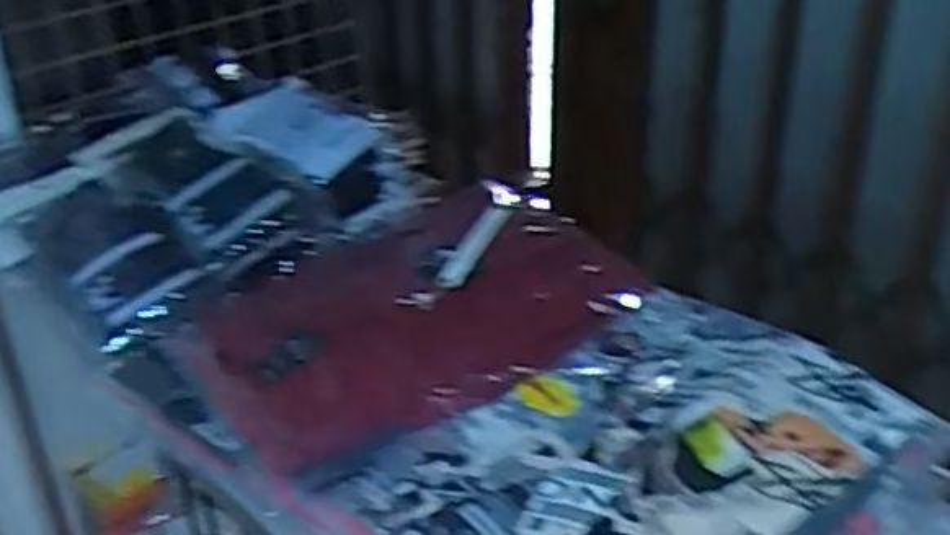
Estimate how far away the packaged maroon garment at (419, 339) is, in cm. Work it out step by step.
Edges: (220, 411), (599, 242)
Actual span ≈ 35.8 cm
Span in the image = √((599 - 220)² + (411 - 242)²) = 415 px
Focal length ≈ 990 px
Depth = focal length × actual span / span in the image = 990 × 35.8 / 415 = 85.4 cm
